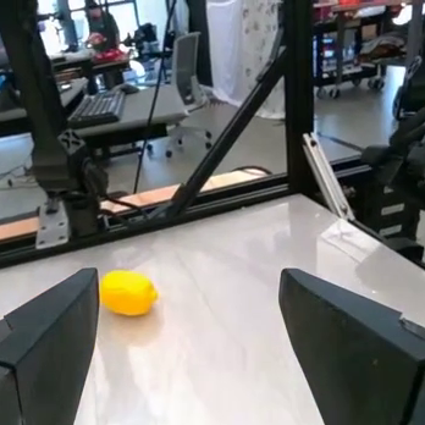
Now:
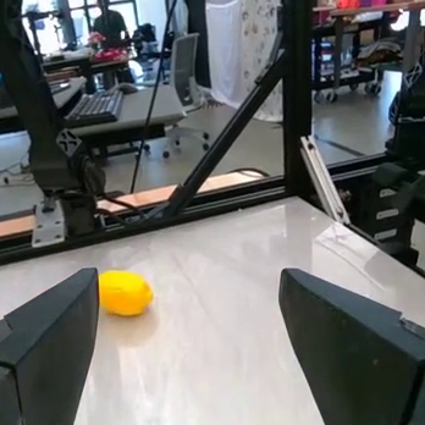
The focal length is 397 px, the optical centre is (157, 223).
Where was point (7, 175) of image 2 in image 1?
[11, 177]
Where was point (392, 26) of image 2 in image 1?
[394, 20]
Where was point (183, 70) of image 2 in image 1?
[185, 69]
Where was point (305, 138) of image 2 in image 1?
[308, 135]
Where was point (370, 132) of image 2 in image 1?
[374, 128]
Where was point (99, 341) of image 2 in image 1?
[102, 341]
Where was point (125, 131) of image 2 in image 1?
[127, 131]
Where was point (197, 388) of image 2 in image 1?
[202, 388]
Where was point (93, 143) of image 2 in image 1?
[95, 144]
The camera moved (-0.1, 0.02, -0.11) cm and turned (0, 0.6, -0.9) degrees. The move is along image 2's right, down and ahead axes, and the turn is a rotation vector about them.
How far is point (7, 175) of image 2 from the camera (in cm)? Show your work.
Same point in image 1: (11, 177)
Lens distortion: small
Corrected for the turn = (11, 177) rotated by (0, -0.6, 0.9) degrees = (7, 174)
Parallax in y = 174 - 175 = -1 px, too small to triangulate
Depth by eye ≈ 353.5 cm
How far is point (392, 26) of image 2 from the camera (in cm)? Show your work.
Same point in image 1: (394, 20)
Lens distortion: small
Corrected for the turn = (394, 20) rotated by (0, -0.6, 0.9) degrees = (392, 25)
Parallax in y = 25 - 26 = -1 px, too small to triangulate
Depth by eye ≈ 364.8 cm
